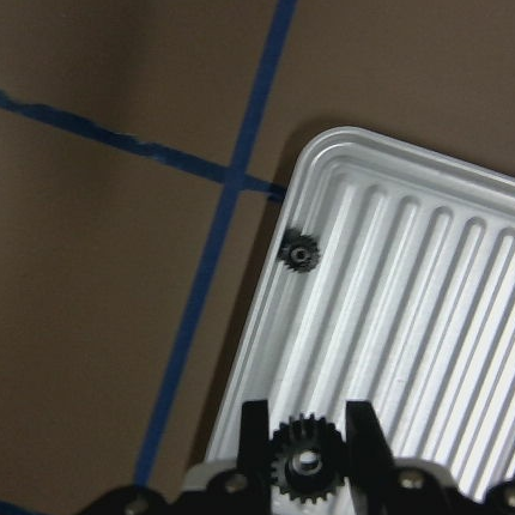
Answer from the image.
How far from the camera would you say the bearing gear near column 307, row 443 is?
That's 5.6 in.
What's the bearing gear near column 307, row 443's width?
Around 0.7 in across.
